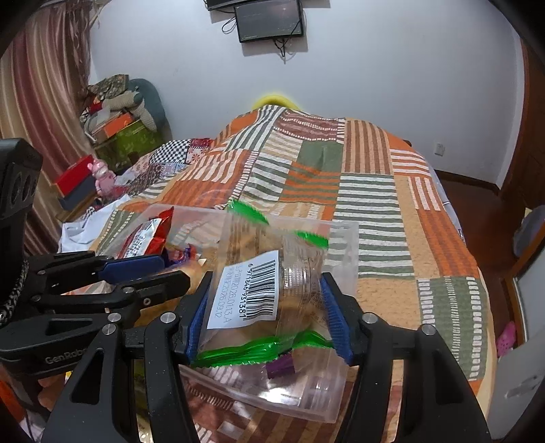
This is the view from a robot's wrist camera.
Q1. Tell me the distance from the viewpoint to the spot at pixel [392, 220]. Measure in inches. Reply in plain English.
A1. That's 11.8 in.

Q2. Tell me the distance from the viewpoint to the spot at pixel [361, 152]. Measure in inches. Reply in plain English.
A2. That's 18.1 in.

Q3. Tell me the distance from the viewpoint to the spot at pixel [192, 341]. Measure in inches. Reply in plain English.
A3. That's 2.6 in.

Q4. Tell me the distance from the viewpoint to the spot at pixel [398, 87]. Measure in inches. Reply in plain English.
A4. That's 36.4 in.

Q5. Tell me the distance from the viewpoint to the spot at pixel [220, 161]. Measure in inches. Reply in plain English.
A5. That's 18.7 in.

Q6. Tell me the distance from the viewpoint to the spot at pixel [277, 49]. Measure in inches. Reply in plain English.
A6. That's 37.7 in.

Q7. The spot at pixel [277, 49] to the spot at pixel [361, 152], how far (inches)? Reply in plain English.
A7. Around 41.2 in.

